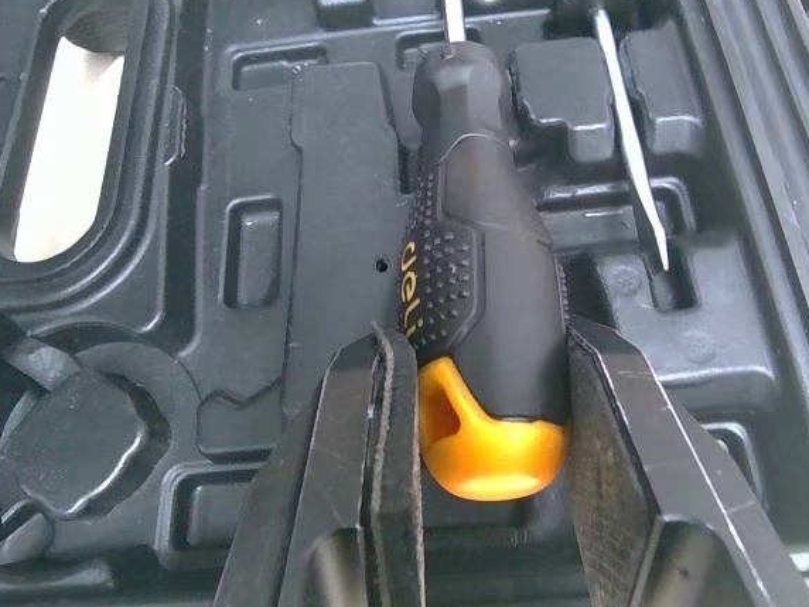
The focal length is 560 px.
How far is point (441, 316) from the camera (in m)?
0.086
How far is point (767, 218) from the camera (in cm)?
11.4
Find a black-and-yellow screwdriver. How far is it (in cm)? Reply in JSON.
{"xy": [482, 304], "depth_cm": 8.4}
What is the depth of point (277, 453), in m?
0.065
